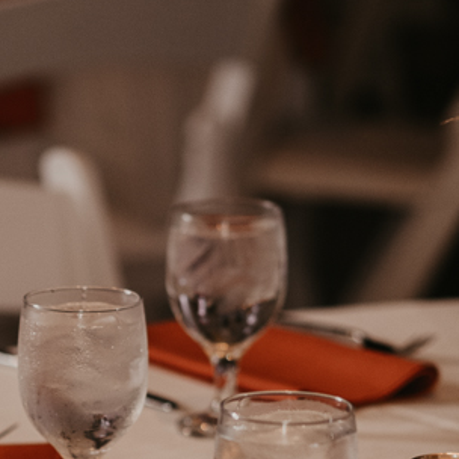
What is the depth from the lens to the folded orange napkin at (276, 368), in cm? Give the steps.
Edges: (147, 339), (437, 381)
Physical size across the line of sight ≈ 20.4 cm
Size in pixels = sqrt((437 - 147)^2 + (381 - 339)^2) = 293 px
Focal length ≈ 4180 px
Distance = focal length * physical size / size in pixels = 4180 * 20.4 / 293 = 291.0 cm
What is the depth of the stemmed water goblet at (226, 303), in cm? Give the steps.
Edges: (211, 199), (211, 437)
Physical size across the line of sight ≈ 15.8 cm
Size in pixels = 437 - 199 = 238 px
Distance = focal length * physical size / size in pixels = 4180 * 15.8 / 238 = 277.5 cm
